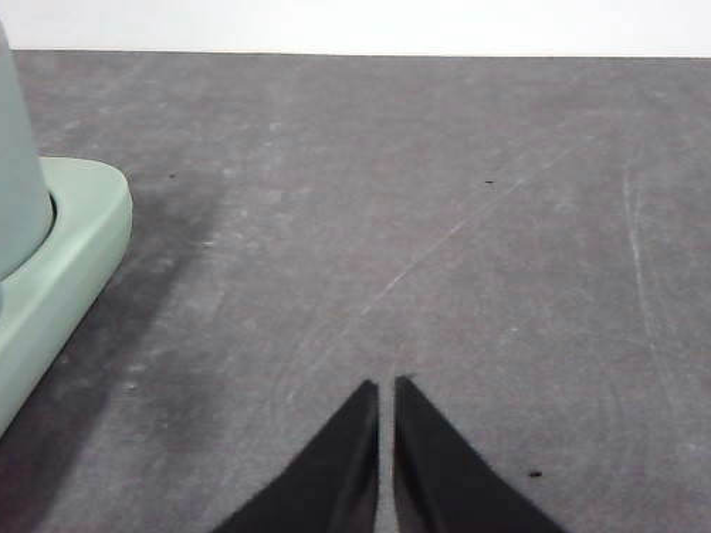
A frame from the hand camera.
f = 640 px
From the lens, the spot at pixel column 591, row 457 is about 25.3 centimetres away.
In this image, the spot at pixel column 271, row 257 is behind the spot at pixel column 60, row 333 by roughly 9.6 centimetres.
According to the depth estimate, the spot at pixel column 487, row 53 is 67.3 centimetres from the camera.
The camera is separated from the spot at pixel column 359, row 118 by 54.2 centimetres.
